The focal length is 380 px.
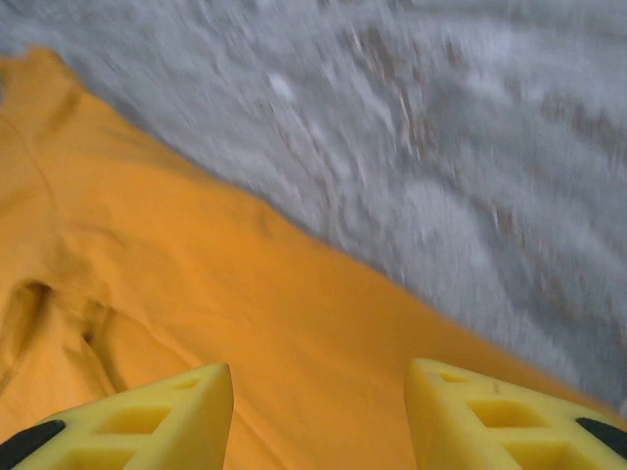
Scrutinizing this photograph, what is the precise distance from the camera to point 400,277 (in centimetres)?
23.1

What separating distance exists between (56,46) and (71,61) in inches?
1.27

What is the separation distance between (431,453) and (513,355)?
15.6cm

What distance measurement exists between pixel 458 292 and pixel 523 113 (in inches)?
5.53

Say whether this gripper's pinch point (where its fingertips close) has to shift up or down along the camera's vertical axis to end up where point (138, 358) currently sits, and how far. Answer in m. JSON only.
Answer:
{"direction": "down", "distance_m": 0.038}

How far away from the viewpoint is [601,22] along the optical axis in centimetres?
28.7

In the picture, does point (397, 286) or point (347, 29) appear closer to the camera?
point (397, 286)

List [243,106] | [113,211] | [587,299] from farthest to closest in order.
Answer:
1. [243,106]
2. [113,211]
3. [587,299]

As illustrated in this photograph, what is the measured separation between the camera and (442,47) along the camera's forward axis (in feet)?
0.98

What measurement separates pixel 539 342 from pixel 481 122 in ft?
0.49

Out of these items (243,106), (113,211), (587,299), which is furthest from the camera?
(243,106)

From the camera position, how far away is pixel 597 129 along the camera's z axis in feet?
0.83

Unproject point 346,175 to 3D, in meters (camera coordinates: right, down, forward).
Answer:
(0.022, -0.041, 0.265)

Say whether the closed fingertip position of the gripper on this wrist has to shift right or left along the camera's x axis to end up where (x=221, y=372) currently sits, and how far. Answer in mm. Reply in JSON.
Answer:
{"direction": "left", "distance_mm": 22}

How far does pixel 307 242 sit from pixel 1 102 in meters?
0.28

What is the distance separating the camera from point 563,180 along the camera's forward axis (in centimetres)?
24.1

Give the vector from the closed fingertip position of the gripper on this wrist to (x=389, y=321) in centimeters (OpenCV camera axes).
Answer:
(4.1, 1.4, 12.4)

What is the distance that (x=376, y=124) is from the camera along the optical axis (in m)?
0.28

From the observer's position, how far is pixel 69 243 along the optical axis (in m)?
0.25

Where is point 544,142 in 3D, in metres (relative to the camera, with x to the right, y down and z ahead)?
(0.154, -0.062, 0.254)

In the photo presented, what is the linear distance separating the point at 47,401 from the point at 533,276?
0.29 m

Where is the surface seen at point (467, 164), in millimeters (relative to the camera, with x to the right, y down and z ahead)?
(103, -48, 256)

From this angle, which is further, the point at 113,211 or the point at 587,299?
the point at 113,211

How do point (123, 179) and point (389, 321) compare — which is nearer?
point (389, 321)

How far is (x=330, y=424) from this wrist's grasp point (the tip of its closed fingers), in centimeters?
11.9

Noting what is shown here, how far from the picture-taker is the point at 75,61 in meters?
0.36

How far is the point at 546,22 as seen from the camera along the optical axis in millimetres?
295
